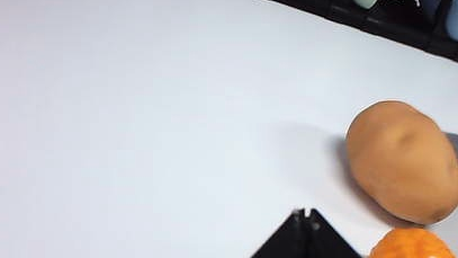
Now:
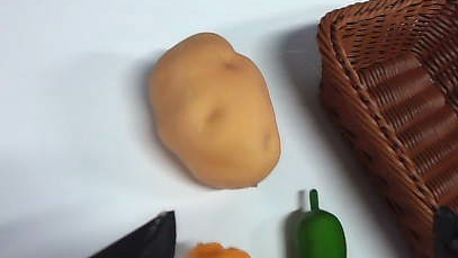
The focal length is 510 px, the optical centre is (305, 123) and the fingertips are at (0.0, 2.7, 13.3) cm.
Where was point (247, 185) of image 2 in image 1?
[431, 211]
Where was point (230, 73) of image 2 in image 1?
[416, 117]
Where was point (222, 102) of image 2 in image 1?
[412, 130]
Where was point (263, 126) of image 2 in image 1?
[446, 157]
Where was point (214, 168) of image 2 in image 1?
[404, 183]
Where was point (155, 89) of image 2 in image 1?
[352, 135]
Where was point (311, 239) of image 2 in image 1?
out of view
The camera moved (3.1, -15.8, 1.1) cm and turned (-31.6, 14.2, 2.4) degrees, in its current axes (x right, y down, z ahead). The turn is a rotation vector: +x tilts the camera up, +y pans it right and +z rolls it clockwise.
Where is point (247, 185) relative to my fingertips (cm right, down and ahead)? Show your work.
Match in image 1: (431, 211)
Lens distortion: small
With the camera's turn undone = (431, 211) rotated by (31.6, -14.2, -2.4) degrees = (300, -84)
Parallax in y = -84 - 185 = -269 px
Pixels from centre = -84 - 123 = -207 px
Depth = (focal length · move down - pixels from centre · move ahead) / parallax = (510 · (-15.8) - (-207) · 1.1) / (-269) = (-8058 - (-227.7)) / (-269) = -7830.3 / (-269) = 29.1 cm
Right of the camera = (x - centre x) · depth / focal length = (247 - 305) · 29.1 / 510 = -3.3 cm
Down from the camera = (y - centre y) · depth / focal length = (185 - 123) · 29.1 / 510 = 3.5 cm
Offset = (right, down, depth) - fingertips = (-3.3, 3.5, 29.1) - (0.0, 2.7, 13.3) = (-3.3, 0.8, 15.8) cm
Between the fingers? no
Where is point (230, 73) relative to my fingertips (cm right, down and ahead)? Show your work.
Match in image 1: (416, 117)
Lens distortion: small
With the camera's turn undone = (416, 117) rotated by (31.6, -14.2, -2.4) degrees = (286, -199)
Parallax in y = -199 - 73 = -272 px
Pixels from centre = -199 - 123 = -322 px
Depth = (focal length · move down - pixels from centre · move ahead) / parallax = (510 · (-15.8) - (-322) · 1.1) / (-272) = (-8058 - (-354.2)) / (-272) = -7703.8 / (-272) = 28.3 cm
Right of the camera = (x - centre x) · depth / focal length = (230 - 305) · 28.3 / 510 = -4.2 cm
Down from the camera = (y - centre y) · depth / focal length = (73 - 123) · 28.3 / 510 = -2.8 cm
Offset = (right, down, depth) - fingertips = (-4.2, -2.8, 28.3) - (0.0, 2.7, 13.3) = (-4.2, -5.5, 15.0) cm
Between the fingers? no
